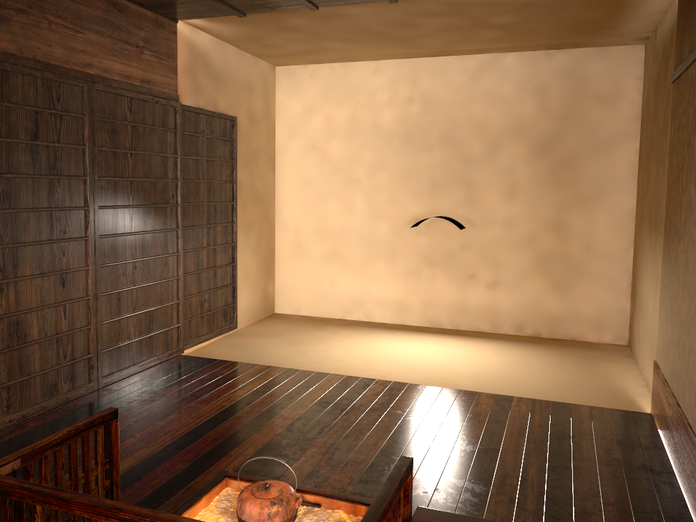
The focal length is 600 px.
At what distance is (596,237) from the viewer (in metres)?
5.43

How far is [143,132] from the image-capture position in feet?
14.2

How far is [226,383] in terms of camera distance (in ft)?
13.7

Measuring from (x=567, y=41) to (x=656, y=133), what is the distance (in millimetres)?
1229

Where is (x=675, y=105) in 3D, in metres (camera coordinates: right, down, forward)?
(1.88, -0.79, 3.46)

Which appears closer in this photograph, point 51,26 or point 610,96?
point 51,26

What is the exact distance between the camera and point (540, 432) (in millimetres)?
3387

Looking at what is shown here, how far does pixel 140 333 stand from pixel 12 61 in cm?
202

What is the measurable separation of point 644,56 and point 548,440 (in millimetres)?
3599

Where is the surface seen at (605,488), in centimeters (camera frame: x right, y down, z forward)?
(118, 112, 276)

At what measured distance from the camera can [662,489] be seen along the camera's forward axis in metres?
2.75

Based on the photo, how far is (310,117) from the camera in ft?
20.6

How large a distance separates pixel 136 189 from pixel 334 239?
96.3 inches

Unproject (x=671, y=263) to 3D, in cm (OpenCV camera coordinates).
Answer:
(181, 11, 338)

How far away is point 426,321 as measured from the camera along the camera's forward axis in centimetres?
603

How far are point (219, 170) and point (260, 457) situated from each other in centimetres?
381

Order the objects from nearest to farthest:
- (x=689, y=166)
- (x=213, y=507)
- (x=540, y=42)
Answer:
(x=213, y=507) < (x=689, y=166) < (x=540, y=42)

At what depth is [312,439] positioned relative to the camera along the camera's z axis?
10.7 feet

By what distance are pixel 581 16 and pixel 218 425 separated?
380cm

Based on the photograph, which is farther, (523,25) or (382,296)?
(382,296)

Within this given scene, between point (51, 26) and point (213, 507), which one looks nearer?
point (213, 507)

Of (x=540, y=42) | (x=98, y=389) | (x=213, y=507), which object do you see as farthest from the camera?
(x=540, y=42)

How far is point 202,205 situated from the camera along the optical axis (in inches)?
203
